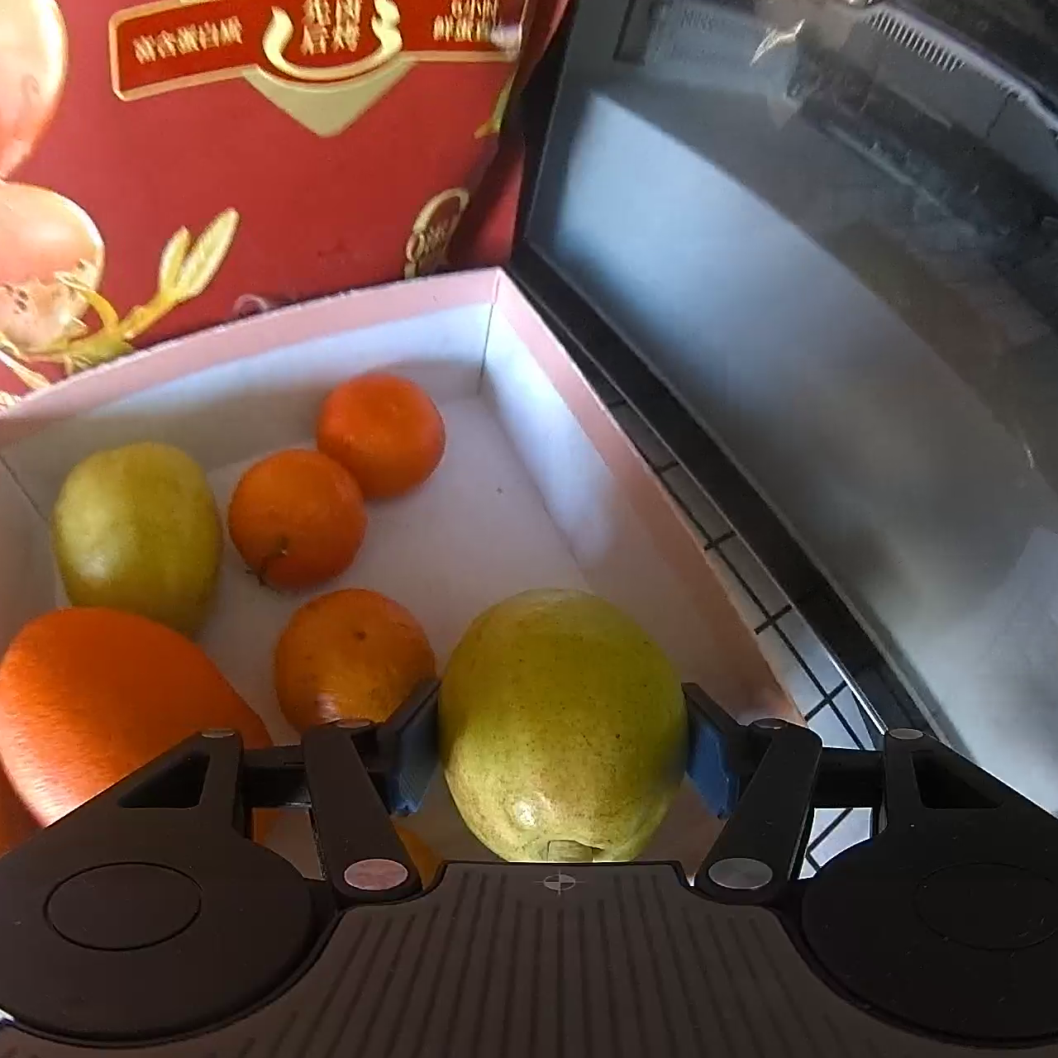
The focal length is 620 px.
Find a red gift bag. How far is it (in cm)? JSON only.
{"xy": [226, 166], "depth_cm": 13.2}
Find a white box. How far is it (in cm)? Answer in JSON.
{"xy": [643, 530], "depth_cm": 18.0}
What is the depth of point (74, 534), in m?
0.14
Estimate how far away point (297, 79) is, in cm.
12.0
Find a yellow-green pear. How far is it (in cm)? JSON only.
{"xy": [560, 724], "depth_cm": 11.1}
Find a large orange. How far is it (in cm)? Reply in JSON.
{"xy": [102, 712], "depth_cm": 10.2}
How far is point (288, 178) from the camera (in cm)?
14.5
